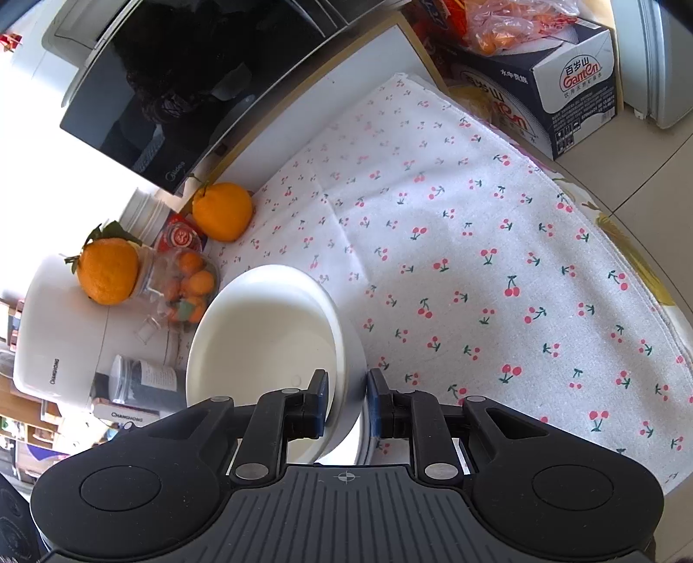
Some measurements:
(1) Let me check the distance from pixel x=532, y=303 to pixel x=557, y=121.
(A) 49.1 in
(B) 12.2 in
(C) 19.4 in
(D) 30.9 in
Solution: C
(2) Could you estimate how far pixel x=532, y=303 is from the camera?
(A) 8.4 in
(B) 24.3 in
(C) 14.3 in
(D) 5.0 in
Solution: A
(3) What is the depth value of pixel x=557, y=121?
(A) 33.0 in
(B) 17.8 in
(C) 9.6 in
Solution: B
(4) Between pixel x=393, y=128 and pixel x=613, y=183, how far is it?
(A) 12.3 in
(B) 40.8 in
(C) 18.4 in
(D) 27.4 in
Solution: C
